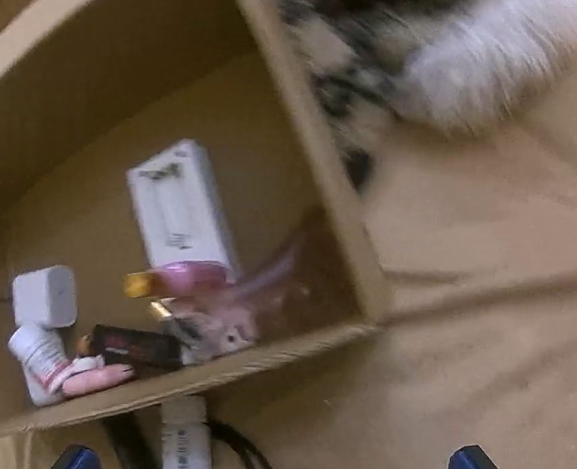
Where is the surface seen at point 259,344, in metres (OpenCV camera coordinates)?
(-0.014, 0.053, 0.197)

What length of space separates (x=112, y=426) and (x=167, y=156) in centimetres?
16.2

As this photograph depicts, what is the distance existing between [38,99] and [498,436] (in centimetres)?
29.8

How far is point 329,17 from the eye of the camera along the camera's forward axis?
0.254 meters

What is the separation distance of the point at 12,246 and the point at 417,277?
0.307 meters

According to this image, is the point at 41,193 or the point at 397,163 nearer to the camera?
the point at 397,163

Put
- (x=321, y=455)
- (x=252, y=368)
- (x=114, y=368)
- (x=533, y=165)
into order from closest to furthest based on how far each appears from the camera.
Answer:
(x=252, y=368) < (x=321, y=455) < (x=533, y=165) < (x=114, y=368)

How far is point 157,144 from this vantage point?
0.257 meters

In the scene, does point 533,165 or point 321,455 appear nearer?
point 321,455

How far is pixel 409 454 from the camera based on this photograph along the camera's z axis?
0.527 feet

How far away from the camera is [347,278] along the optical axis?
0.677ft

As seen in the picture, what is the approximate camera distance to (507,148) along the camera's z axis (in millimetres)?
213

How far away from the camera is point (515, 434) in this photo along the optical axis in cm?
14.7

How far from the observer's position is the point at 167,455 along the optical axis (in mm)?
187

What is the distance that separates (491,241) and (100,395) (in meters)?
0.225

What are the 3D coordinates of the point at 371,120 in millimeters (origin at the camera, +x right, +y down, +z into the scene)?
(45, -64, 223)

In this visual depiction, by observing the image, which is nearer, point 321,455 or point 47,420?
point 47,420

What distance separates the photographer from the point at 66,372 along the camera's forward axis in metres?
0.226

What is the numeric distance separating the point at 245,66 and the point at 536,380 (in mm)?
234

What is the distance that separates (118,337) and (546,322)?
233 millimetres

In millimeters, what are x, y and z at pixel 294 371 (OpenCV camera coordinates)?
(3, 68, 199)

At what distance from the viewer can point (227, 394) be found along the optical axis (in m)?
0.206

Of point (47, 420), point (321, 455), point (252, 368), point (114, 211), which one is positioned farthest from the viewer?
point (114, 211)
